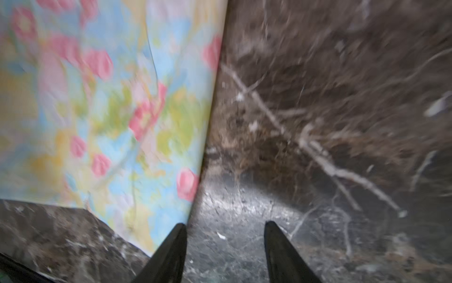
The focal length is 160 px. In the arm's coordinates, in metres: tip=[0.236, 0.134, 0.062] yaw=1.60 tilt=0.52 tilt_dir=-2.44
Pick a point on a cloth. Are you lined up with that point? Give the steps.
Cloth: at (109, 67)
Going straight down, the gripper lands at: (245, 196)
Error right in the image ≈ -0.136 m
Error up in the image ≈ 0.115 m
Image right, in the arm's axes = (cos(yaw), sin(yaw)) = (cos(1.60), sin(1.60)) = (-0.029, 1.000)
Image up, in the arm's axes = (-sin(yaw), cos(yaw)) = (-1.000, -0.029)
Move = error right × image right + error up × image up = -0.136 × (-0.029, 1.000) + 0.115 × (-1.000, -0.029) = (-0.111, -0.139) m
Goal = tip + move = (0.236, 0.134) + (-0.111, -0.139) = (0.125, -0.005) m
Length of the move = √((-0.111)² + (-0.139)²) = 0.178 m
Lined up (within 0.02 m)? 0.178 ≥ 0.02, so no
